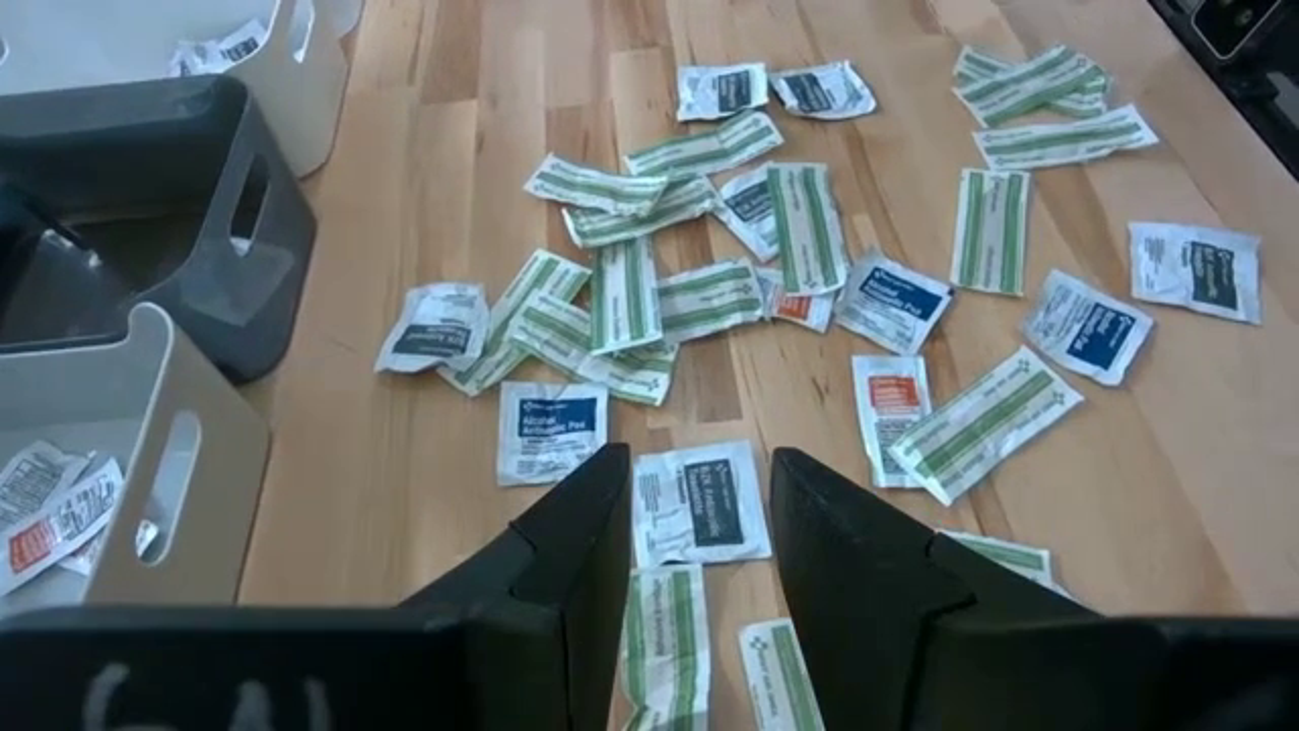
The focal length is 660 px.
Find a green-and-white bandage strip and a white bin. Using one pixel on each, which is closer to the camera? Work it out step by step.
Green-and-white bandage strip: pixel (948, 449), depth ≈ 28.2 cm
White bin: pixel (183, 409), depth ≈ 24.8 cm
Depths: 24.8 < 28.2
Closer to the camera: white bin
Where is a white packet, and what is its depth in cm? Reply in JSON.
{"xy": [1192, 260], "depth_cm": 32.2}
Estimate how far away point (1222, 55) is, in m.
0.38
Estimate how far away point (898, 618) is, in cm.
6.5
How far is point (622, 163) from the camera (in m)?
0.38
